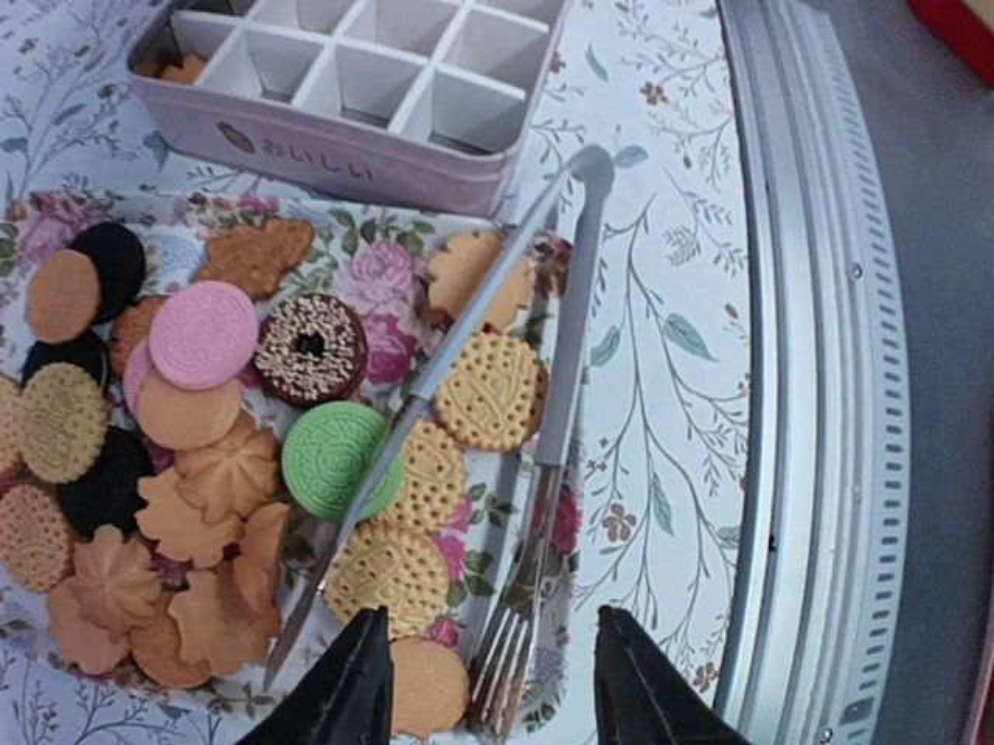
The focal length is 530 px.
Prompt: If you slide a sheet of paper up over the printed photo from its bottom edge, which of the flower-shaped cookie seen at (233, 474) or the thin metal utensil seen at (499, 666) gets hidden first?
Response: the thin metal utensil

Prompt: Would lifting the flower-shaped cookie seen at (233, 474) straight up in the picture leave it on the right side of the image?
Response: no

Prompt: Which side edge of the image is the golden cookie seen at (389, 565) not nearer to than the flower-shaped cookie seen at (233, 474), right or left?
Response: left

